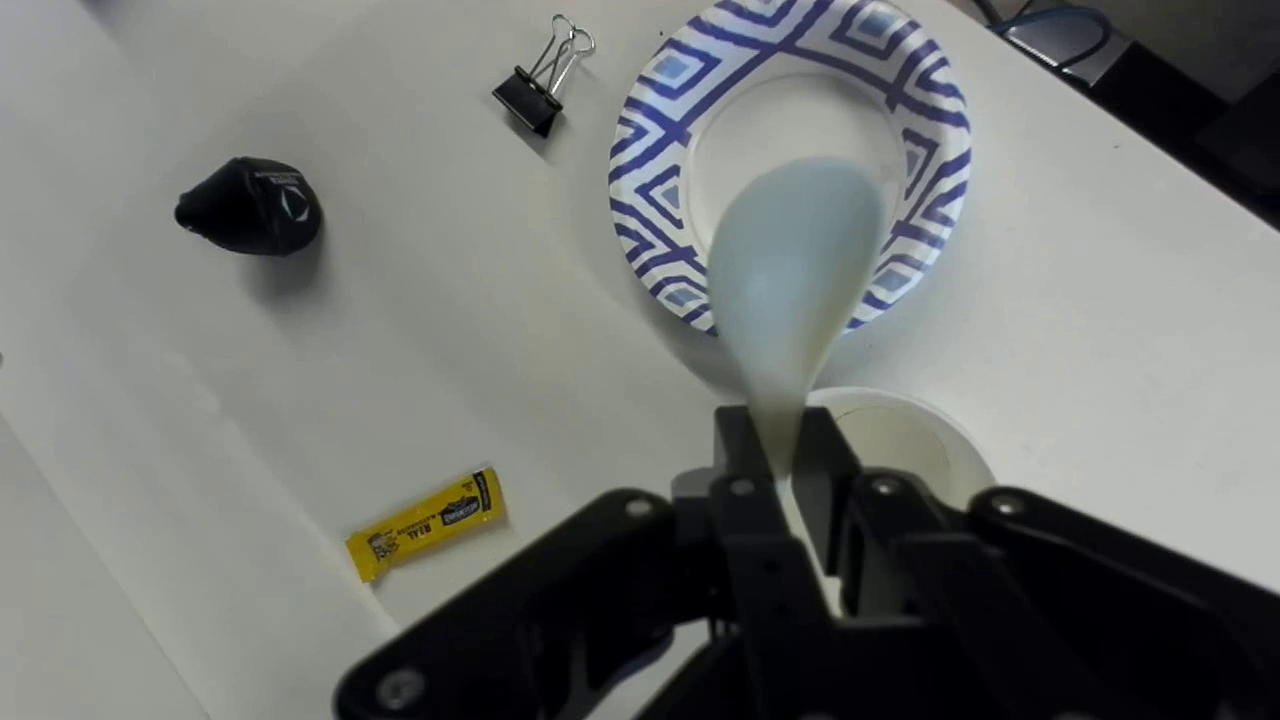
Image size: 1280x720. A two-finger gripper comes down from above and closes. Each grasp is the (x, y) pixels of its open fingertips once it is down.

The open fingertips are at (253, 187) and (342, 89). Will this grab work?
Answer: No

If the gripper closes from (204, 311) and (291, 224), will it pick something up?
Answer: No

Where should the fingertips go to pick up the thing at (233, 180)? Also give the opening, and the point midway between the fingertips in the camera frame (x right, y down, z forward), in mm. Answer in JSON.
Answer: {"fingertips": [[252, 273], [273, 141]], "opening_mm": 76, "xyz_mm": [-218, -89, 419]}

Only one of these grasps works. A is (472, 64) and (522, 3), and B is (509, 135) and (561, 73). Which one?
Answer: B

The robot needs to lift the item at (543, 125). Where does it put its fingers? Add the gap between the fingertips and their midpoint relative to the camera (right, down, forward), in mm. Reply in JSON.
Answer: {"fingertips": [[508, 135], [559, 70]], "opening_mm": 42, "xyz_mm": [-58, -136, 381]}

